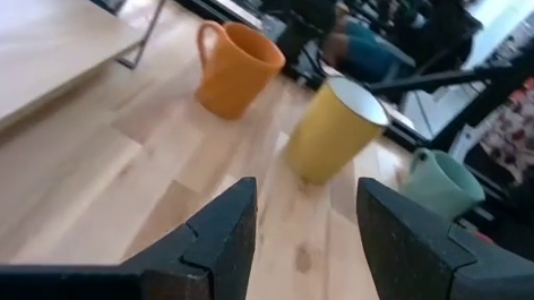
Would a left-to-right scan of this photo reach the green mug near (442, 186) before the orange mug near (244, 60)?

No.

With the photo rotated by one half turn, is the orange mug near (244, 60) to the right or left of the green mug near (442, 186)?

Right.

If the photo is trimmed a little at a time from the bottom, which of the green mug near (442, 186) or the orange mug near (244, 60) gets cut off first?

The green mug.

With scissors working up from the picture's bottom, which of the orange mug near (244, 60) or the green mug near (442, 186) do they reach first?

The green mug.

